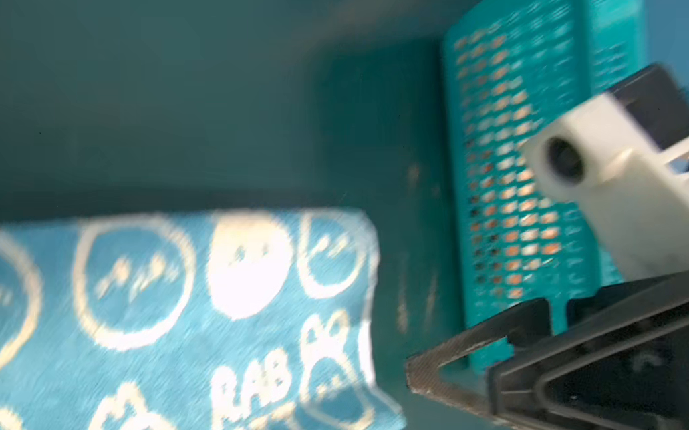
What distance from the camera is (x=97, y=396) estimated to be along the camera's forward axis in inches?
5.24

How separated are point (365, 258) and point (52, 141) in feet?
0.544

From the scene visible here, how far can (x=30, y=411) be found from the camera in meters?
0.115

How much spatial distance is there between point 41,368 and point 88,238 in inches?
1.63

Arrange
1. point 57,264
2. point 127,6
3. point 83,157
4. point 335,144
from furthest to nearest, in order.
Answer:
point 335,144, point 127,6, point 83,157, point 57,264

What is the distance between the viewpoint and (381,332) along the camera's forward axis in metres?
0.313

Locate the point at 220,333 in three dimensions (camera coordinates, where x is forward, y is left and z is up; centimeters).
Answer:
(17.9, 5.2, -4.7)

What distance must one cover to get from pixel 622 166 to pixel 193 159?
169 mm

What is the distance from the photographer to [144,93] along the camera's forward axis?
174mm

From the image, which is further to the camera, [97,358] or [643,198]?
[643,198]

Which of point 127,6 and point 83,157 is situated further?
point 127,6

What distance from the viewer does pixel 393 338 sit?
0.325 m

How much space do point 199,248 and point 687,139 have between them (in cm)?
18.5

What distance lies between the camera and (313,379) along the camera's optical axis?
0.744 feet

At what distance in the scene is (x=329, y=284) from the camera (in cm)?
23.3

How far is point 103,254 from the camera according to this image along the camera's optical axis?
0.133 metres

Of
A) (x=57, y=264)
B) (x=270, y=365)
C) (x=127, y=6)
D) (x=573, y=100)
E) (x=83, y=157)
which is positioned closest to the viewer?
(x=57, y=264)

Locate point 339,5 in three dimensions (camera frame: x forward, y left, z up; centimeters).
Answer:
(29.8, 0.7, 11.9)

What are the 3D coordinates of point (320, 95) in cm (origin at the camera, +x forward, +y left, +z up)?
(27.5, 1.7, 6.4)

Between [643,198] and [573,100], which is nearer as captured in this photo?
[643,198]

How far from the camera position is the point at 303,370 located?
0.726 ft

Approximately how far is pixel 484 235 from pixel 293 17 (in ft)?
0.743

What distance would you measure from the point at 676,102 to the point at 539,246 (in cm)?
17.2
